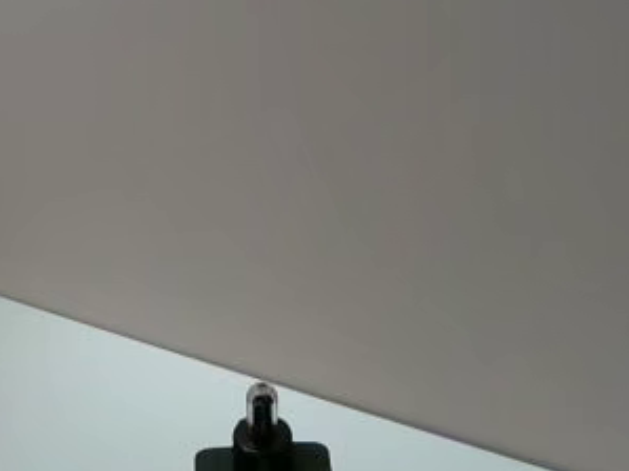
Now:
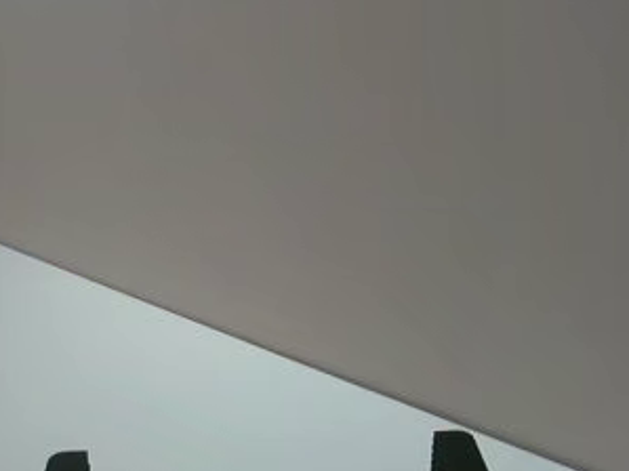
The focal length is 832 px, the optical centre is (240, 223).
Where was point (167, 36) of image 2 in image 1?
[150, 96]
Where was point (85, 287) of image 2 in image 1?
[97, 336]
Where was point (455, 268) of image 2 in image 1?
[445, 295]
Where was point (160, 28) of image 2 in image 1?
[143, 89]
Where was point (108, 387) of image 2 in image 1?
[127, 435]
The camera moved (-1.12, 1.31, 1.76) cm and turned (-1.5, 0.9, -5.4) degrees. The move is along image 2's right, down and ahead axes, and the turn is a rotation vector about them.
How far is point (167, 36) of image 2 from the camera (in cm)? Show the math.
Match in image 1: (150, 96)
Lens distortion: small
Without the rotation = (150, 96) rotated by (1.5, -0.9, 5.4) degrees = (150, 65)
Shift in y = 65 - 36 = 29 px
Pixels from centre = 65 - 223 = -158 px
Depth = (focal length · move down - pixels from centre · move ahead) / shift = (832 · 1.31 - (-158) · 1.76) / 29 = (1089.92 - (-278.08)) / 29 = 1368 / 29 = 47.2 cm
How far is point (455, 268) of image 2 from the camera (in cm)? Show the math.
Match in image 1: (445, 295)
Lens distortion: small
Without the rotation = (445, 295) rotated by (1.5, -0.9, 5.4) degrees = (424, 291)
Shift in x = 424 - 455 = -31 px
Pixels from centre = 424 - 240 = 184 px
Depth = (focal length · move right - pixels from centre · move ahead) / shift = (832 · (-1.12) - 184 · 1.76) / (-31) = (-931.84 - 323.84) / (-31) = -1255.68 / (-31) = 40.5 cm
